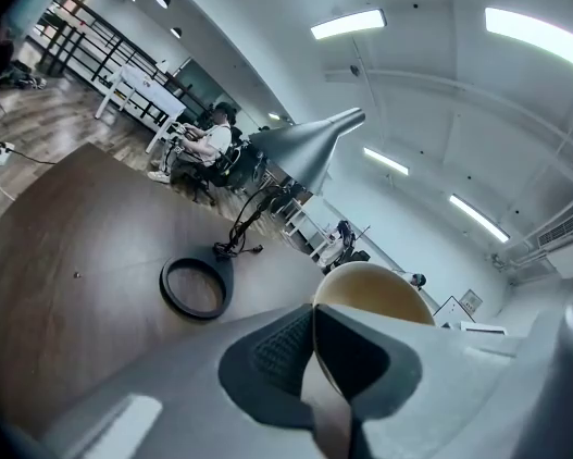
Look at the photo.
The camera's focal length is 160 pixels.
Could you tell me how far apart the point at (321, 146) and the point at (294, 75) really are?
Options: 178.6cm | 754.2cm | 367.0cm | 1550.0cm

367.0cm

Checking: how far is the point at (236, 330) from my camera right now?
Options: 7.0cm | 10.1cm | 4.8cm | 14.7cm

7.0cm

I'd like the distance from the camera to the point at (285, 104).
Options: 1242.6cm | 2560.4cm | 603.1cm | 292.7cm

292.7cm

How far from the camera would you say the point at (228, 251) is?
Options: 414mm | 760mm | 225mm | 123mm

414mm

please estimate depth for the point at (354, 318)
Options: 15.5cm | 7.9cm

7.9cm

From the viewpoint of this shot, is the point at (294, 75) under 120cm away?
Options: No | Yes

No

